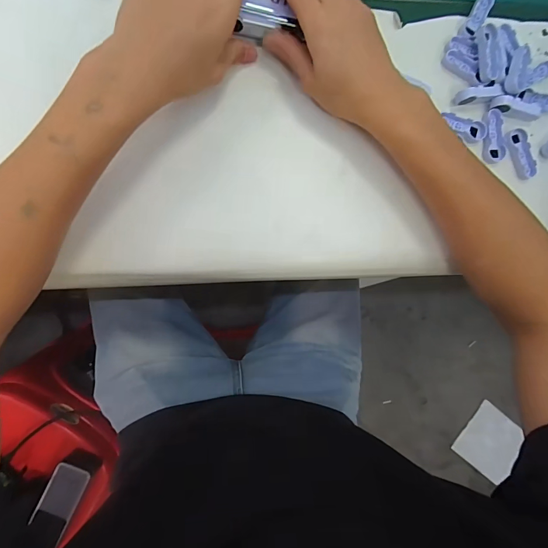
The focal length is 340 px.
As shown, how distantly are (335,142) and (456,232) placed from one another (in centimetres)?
13.3

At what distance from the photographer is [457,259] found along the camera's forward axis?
0.322m

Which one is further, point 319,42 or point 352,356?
point 352,356

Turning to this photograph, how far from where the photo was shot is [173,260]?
12.63 inches

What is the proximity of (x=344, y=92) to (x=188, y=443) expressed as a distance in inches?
14.00

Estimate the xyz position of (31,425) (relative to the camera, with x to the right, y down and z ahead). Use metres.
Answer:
(-0.379, 0.236, 0.539)

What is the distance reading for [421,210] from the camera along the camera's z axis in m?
0.308

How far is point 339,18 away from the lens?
0.264m

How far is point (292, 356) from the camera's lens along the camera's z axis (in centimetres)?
49.3

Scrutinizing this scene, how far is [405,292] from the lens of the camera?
107.6 cm

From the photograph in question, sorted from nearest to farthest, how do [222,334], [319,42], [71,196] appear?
[71,196] → [319,42] → [222,334]

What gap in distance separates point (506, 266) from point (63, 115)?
1.156 ft

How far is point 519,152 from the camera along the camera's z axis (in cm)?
34.0

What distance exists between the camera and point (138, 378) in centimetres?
45.6

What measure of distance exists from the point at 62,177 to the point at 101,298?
0.300 metres

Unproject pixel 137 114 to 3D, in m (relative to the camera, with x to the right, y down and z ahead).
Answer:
(-0.098, -0.114, 0.248)

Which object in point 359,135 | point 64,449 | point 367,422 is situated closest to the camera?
point 359,135

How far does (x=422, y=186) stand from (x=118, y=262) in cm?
27.7

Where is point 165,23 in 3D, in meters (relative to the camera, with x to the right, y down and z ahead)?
(-0.074, -0.170, 0.234)

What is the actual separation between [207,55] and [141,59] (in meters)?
0.049

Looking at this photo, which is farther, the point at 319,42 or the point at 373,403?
the point at 373,403

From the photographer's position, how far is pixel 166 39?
0.238 meters

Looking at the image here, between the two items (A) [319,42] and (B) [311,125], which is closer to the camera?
(A) [319,42]
